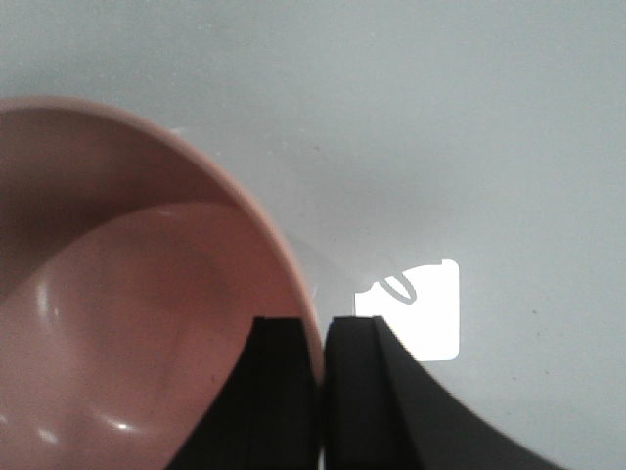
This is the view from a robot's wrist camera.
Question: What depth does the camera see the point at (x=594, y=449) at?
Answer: 0.201 m

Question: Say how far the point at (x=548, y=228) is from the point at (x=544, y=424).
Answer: 0.081 m

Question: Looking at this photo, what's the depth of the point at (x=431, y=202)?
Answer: 0.189 m

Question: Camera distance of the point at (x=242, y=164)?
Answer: 0.185 m

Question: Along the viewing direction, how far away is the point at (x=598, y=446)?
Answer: 0.201 m

